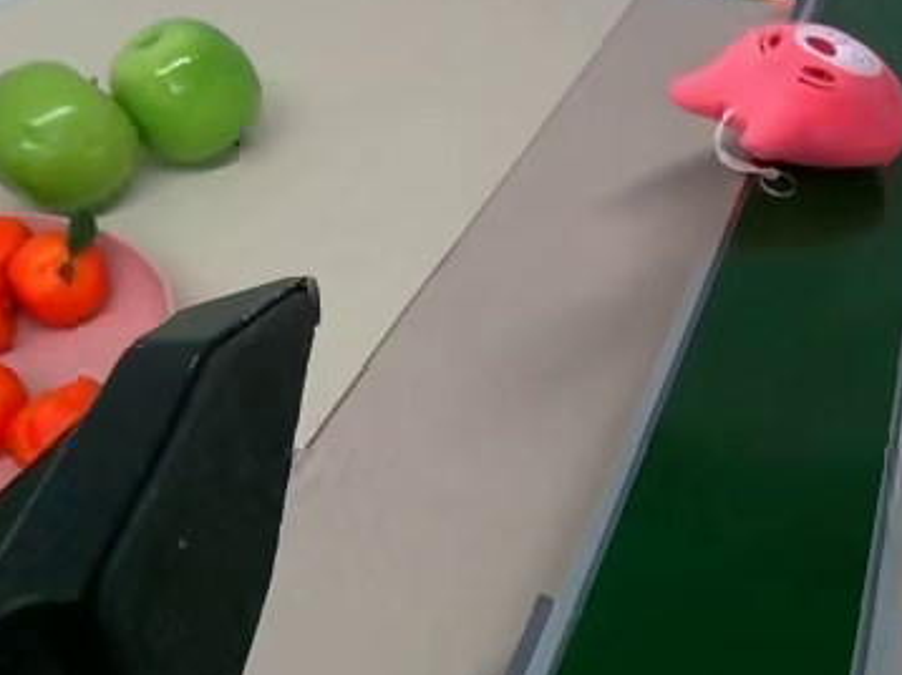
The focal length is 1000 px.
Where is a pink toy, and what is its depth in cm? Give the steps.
Location: (804, 99)
Endpoints: (792, 21), (792, 164)
Apparent size = 164 - 21 = 143 px
Actual size ~ 6.0 cm
Depth = focal length * actual size / apparent size = 1000 * 6.0 / 143 = 42.0 cm
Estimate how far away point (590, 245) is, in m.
0.501
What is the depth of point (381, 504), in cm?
37.9
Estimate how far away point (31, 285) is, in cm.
40.8
